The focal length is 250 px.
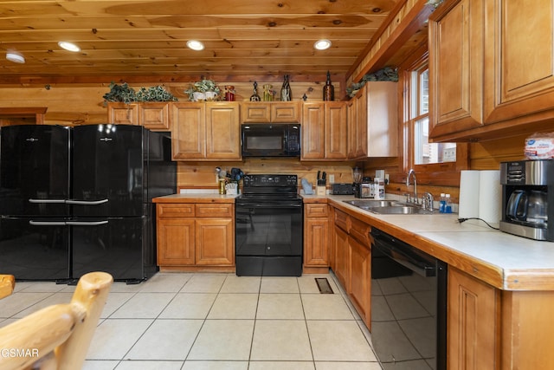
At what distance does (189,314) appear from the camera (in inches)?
78.3

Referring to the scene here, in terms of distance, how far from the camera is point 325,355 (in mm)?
1532

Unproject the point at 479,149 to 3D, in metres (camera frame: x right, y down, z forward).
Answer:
(1.24, -0.22, 1.51)

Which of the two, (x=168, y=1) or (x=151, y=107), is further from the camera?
(x=151, y=107)

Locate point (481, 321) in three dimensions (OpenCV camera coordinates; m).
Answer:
(0.62, 0.42, 0.75)

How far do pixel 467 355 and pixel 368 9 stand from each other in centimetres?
241

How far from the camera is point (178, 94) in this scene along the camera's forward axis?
11.5 feet

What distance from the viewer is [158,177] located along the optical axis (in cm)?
289

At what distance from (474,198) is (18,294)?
376 cm

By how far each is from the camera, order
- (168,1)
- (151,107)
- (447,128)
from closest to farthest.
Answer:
1. (447,128)
2. (168,1)
3. (151,107)

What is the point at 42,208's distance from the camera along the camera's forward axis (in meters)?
2.53

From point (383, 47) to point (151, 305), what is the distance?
306 cm

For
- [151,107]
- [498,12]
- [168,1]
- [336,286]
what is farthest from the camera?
[151,107]

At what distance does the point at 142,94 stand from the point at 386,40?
2811 mm

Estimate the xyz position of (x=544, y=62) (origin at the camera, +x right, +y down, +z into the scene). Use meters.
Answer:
(0.93, -0.42, 0.85)

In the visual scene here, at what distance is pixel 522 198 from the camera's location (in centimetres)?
99

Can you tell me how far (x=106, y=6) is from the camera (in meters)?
2.07

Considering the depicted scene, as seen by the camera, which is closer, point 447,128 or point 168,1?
point 447,128

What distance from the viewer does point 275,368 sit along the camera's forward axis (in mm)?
1426

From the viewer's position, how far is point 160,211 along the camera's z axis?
277cm

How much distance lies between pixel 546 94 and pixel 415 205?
4.26ft

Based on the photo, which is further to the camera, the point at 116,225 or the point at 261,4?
the point at 116,225

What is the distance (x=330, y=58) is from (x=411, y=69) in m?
1.00
